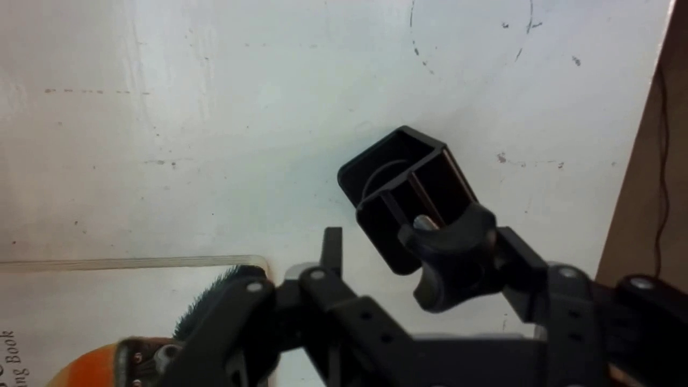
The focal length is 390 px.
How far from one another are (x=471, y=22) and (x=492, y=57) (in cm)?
2.4

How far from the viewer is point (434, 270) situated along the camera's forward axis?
0.147 metres

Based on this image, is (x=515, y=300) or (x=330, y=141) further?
(x=330, y=141)

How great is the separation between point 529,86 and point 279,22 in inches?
6.04

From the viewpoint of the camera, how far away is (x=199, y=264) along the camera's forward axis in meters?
0.244

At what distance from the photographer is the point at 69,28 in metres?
0.197

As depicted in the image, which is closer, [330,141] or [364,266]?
[330,141]

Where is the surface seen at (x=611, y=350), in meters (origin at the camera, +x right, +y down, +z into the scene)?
(0.075, 0.044, 0.112)

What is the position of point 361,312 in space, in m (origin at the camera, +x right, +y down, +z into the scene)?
(0.004, 0.028, 0.096)

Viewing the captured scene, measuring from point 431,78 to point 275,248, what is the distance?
5.56 inches

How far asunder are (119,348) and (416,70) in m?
0.251

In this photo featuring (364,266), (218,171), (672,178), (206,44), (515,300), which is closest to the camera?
(515,300)

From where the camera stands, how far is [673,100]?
118.2 centimetres

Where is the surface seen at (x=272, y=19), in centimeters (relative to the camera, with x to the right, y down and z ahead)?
(-3.9, -9.4, 20.8)

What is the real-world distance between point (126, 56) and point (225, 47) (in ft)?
0.165

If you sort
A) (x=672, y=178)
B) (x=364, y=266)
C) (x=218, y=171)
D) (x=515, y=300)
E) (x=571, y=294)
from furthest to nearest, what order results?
(x=672, y=178) > (x=364, y=266) > (x=218, y=171) > (x=515, y=300) > (x=571, y=294)

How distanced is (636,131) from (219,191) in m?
0.275

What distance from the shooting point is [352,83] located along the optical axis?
225 millimetres

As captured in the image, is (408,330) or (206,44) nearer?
(206,44)

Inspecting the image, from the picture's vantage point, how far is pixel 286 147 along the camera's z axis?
0.232m

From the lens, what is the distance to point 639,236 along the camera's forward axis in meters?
1.353

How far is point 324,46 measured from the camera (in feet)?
0.710

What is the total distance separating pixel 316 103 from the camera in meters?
0.226
